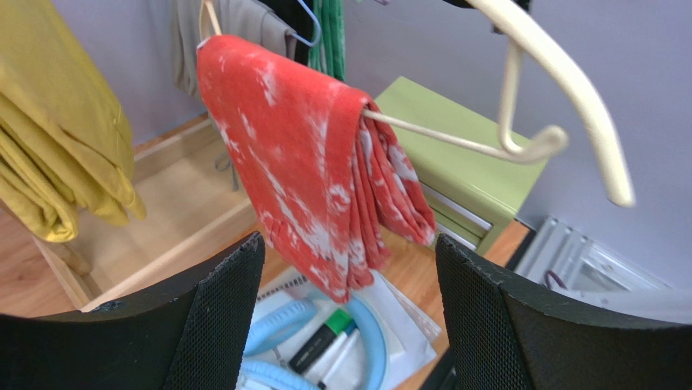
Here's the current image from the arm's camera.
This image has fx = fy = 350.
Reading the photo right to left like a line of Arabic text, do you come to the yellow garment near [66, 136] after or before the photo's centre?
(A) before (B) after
(B)
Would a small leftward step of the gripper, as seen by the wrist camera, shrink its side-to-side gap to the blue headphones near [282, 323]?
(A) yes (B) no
(A)
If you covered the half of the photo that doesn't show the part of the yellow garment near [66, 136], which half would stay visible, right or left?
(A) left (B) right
(A)
